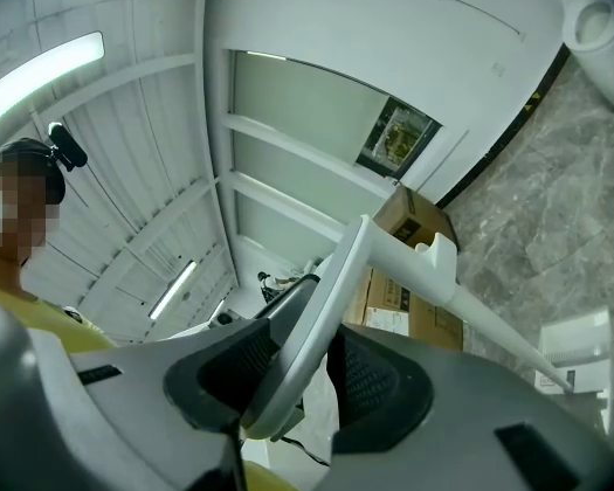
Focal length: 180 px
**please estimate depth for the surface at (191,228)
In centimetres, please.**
Approximately 261.9 cm

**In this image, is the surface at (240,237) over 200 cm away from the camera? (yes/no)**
Yes

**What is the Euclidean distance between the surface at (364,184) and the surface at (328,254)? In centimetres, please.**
Approximately 157.9 cm

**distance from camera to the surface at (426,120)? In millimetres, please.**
Approximately 1205 mm

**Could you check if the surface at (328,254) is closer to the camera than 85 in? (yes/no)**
No

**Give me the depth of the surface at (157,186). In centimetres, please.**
Approximately 163.8 cm

